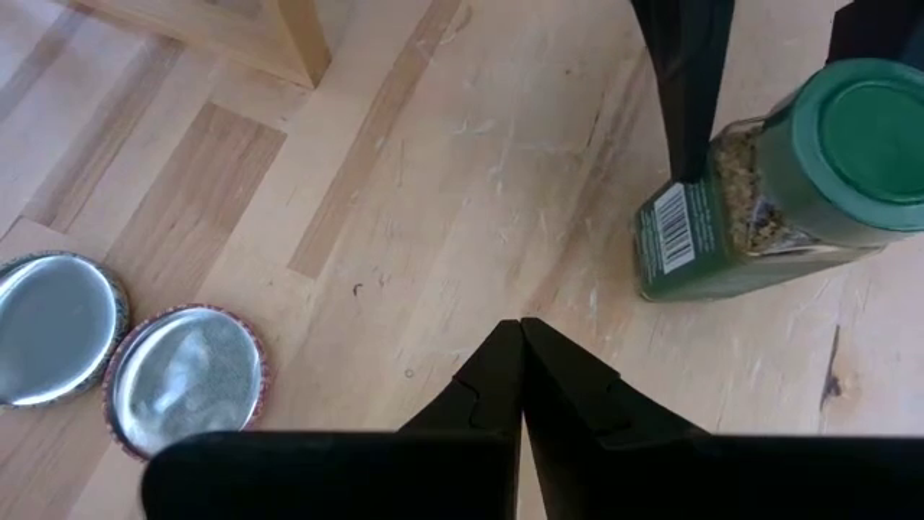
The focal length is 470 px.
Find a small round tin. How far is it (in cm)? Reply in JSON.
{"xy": [184, 383], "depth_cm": 18.2}
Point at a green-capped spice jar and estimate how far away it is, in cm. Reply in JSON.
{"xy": [806, 195], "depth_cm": 10.8}
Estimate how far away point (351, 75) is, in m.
0.23
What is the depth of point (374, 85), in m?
0.22
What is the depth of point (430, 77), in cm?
22.7
